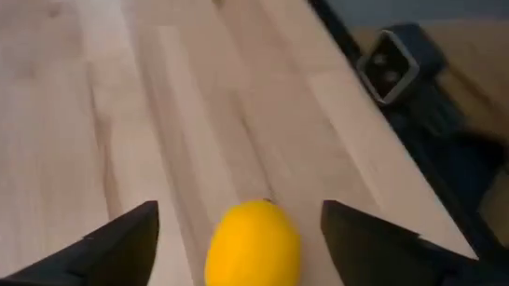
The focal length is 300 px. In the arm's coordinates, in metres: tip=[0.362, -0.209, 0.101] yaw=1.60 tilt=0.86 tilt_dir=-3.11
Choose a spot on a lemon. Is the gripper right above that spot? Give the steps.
Lemon: at (253, 260)
Where the gripper would land: (233, 255)
Offset right in the image: about 0.010 m
Offset up in the image: about -0.002 m
Image right, in the arm's axes = (cos(yaw), sin(yaw)) = (cos(1.60), sin(1.60)) = (-0.029, 1.000)
Image up, in the arm's axes = (-sin(yaw), cos(yaw)) = (-1.000, -0.029)
Move = offset right * image right + offset up * image up = 0.010 * (-0.029, 1.000) + (-0.002) * (-1.000, -0.029) = (0.002, 0.010) m
New position = tip + move = (0.362, -0.209) + (0.002, 0.010) = (0.364, -0.199) m
Distance to move = sqrt(0.002^2 + 0.010^2) = 0.010 m
Lined up (within 0.02 m)? 0.010 < 0.02, so yes
